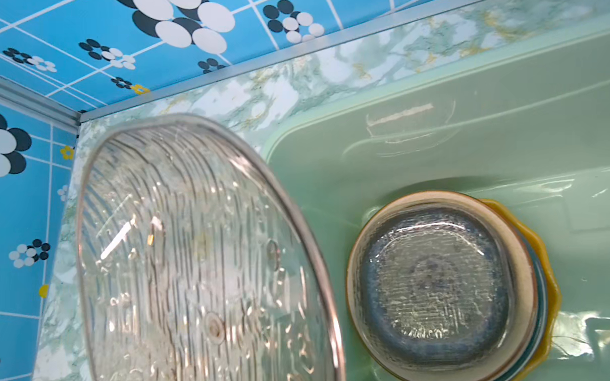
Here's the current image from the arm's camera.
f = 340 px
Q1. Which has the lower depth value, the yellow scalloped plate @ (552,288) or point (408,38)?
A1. the yellow scalloped plate @ (552,288)

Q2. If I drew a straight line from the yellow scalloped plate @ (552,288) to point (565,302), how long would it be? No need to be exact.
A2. 3 centimeters

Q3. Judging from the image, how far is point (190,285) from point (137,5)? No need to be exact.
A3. 55 centimeters

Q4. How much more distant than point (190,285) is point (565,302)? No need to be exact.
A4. 16 centimeters

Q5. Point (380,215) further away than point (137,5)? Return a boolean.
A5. false

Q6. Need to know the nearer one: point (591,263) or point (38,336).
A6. point (591,263)

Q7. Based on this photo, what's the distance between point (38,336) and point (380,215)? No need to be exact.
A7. 83 centimeters

